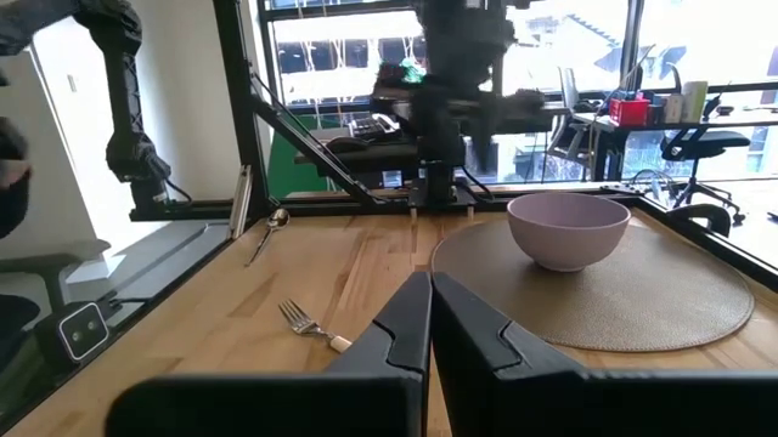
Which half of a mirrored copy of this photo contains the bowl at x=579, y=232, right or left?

left

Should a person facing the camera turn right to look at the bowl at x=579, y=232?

no

